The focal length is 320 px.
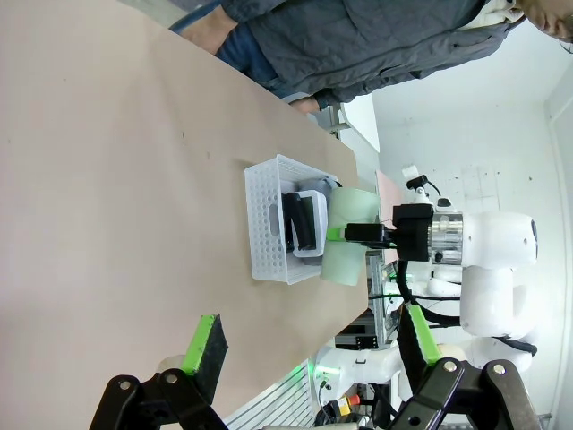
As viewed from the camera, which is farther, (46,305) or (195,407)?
(46,305)

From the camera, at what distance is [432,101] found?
288.7 cm

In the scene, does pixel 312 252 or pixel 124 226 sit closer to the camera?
pixel 124 226

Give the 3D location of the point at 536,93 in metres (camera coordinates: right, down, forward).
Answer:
(2.419, -1.219, 2.292)

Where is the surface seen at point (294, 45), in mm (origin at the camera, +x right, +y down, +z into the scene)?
(17, -375, 629)

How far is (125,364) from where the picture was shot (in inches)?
12.28

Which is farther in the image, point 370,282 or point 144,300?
point 370,282

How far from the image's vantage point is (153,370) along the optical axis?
342mm

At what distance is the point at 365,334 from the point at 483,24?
2015mm

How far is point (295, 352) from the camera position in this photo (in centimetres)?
65.4

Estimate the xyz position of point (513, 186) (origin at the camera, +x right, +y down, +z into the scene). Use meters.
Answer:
(2.287, -0.333, 2.701)

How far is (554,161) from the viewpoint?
244.1 cm

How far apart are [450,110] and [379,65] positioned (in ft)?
9.405

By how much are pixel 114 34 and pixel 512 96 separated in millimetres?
3360

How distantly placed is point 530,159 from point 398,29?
9.973 ft

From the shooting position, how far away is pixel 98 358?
0.928 ft

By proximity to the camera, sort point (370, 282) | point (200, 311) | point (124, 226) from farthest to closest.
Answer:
1. point (370, 282)
2. point (200, 311)
3. point (124, 226)

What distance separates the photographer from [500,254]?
0.396 meters

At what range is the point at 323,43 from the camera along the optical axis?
0.610m

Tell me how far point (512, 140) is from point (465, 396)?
140.03 inches

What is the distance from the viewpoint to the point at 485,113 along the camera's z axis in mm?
2833

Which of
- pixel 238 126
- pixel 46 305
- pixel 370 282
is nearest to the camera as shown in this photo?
pixel 46 305

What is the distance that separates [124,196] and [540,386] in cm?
394.2
